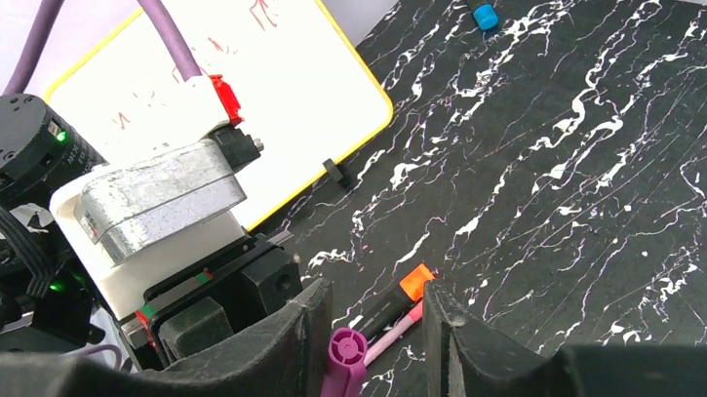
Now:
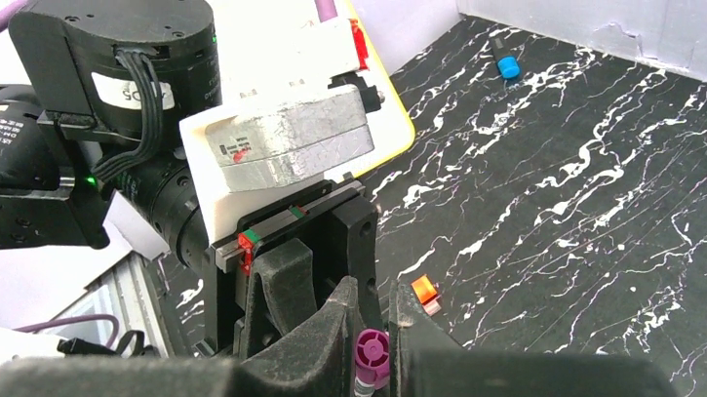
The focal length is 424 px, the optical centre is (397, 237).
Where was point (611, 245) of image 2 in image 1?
[617, 207]
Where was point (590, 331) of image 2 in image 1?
[603, 304]
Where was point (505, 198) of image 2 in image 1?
[498, 167]
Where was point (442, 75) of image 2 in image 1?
[415, 35]
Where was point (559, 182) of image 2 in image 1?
[554, 143]
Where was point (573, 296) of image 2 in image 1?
[581, 268]
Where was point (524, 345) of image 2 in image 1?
[534, 328]
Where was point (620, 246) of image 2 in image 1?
[627, 207]
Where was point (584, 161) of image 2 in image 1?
[579, 115]
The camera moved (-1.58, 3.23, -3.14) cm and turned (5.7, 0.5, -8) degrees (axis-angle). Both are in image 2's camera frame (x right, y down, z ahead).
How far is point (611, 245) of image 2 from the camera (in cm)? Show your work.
Same point in image 1: (617, 207)
Lens distortion: small
With the camera's turn undone = (617, 207) rotated by (-5.7, -0.5, 8) degrees = (612, 280)
Shift in y = 280 - 245 = 35 px
Pixels from centre = 280 - 237 = 43 px
Depth = (focal length * move down - pixels from centre * move ahead) / shift = (424 * 3.23 - 43 * (-3.14)) / 35 = (1369.52 - (-135.02)) / 35 = 1504.54 / 35 = 43.0 cm
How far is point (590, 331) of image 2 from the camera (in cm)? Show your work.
Same point in image 1: (603, 304)
Lens distortion: small
With the camera's turn undone = (603, 304) rotated by (-5.7, -0.5, 8) degrees = (589, 376)
Shift in y = 376 - 331 = 45 px
Pixels from centre = 376 - 237 = 139 px
Depth = (focal length * move down - pixels from centre * move ahead) / shift = (424 * 3.23 - 139 * (-3.14)) / 45 = (1369.52 - (-436.46)) / 45 = 1805.98 / 45 = 40.1 cm
